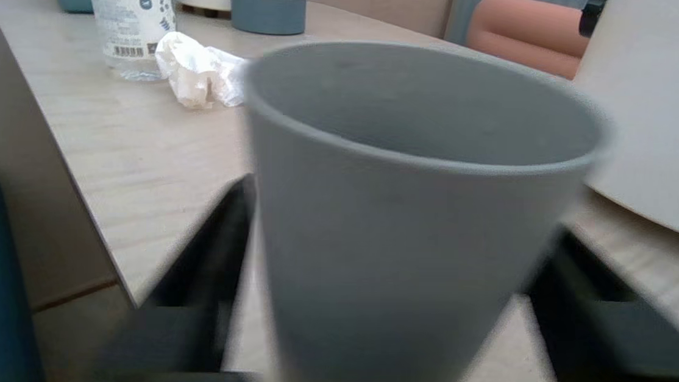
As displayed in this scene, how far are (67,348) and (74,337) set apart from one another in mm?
34

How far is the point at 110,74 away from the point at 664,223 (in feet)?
1.69

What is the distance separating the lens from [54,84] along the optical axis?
1.296 feet

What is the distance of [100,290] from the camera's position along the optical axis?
1.09m

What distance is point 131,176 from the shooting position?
0.26 meters

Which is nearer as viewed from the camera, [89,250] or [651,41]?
[651,41]

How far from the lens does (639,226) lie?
0.27 metres

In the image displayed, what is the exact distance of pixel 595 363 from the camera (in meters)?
0.08

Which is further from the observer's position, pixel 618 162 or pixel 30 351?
pixel 30 351

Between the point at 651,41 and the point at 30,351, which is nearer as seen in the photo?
the point at 651,41

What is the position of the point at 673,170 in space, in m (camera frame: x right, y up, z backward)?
(0.205, 0.013, -0.241)

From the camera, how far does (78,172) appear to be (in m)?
0.26

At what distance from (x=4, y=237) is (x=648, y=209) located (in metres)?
0.82

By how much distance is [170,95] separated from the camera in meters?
0.40

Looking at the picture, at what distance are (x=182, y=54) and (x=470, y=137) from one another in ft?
1.11

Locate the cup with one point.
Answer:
[414,271]

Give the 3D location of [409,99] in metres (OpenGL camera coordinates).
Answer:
(0.022, 0.029, -0.124)

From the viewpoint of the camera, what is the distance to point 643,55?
24.5 centimetres
